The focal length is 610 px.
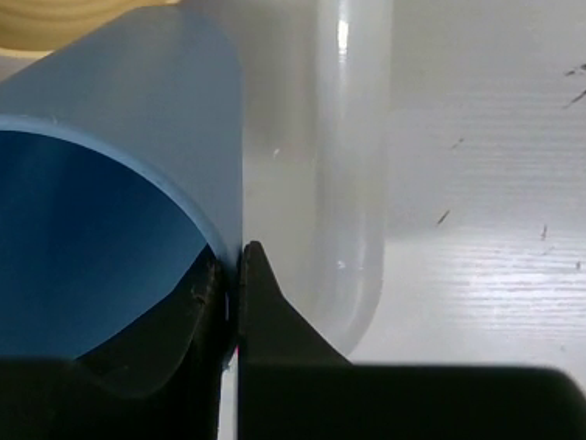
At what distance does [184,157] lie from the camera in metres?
0.127

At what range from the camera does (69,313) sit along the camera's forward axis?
0.175 meters

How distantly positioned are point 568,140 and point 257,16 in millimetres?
147

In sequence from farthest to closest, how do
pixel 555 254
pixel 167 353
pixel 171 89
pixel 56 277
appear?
pixel 555 254, pixel 56 277, pixel 171 89, pixel 167 353

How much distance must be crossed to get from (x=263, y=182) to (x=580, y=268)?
0.153m

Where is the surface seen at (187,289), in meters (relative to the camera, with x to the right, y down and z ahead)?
(-0.019, 0.012, 0.109)

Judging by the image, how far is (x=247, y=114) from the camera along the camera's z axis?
277 millimetres

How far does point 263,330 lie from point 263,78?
196 millimetres

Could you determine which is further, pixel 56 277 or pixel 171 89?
pixel 56 277

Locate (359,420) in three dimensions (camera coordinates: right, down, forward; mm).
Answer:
(3, 10, 33)

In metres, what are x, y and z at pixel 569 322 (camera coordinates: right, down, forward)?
(0.133, 0.049, 0.303)

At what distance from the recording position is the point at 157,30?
192 mm

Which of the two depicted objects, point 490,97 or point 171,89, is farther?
point 490,97

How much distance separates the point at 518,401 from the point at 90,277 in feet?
0.559

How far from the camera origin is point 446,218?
0.289m

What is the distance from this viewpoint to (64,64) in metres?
0.147

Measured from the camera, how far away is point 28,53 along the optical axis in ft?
0.769

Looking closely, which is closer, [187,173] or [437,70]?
[187,173]

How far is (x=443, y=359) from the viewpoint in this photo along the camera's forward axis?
1.039 feet

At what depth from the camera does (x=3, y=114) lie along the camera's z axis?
0.362ft

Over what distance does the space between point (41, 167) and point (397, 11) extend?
0.159 metres

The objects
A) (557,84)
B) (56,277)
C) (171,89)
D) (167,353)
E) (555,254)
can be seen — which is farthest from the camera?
(555,254)

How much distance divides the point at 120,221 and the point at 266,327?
0.124m
